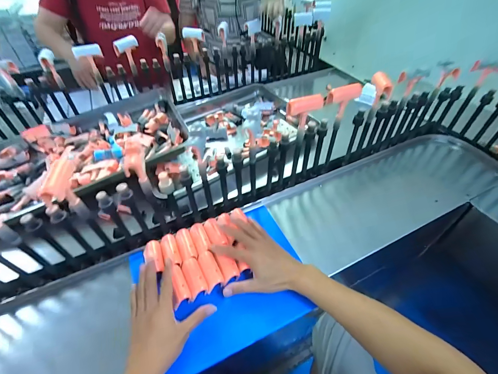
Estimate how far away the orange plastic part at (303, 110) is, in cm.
54.7
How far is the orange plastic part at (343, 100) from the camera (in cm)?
58.3
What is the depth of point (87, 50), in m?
0.78
